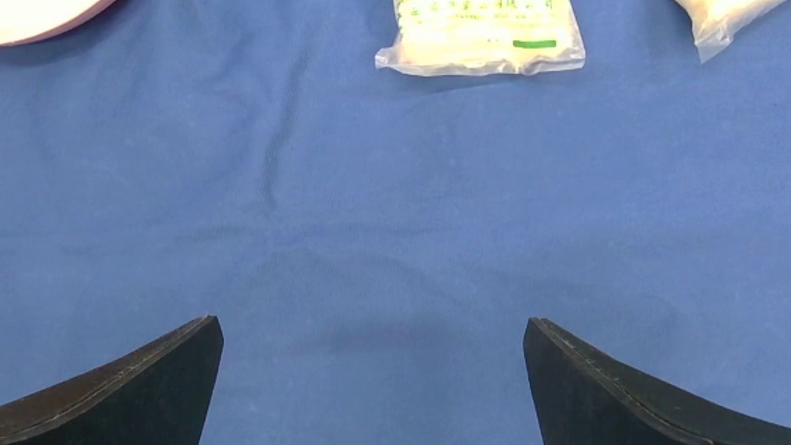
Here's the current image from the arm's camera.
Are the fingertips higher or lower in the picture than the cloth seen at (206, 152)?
lower

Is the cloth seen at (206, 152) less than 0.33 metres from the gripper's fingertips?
yes

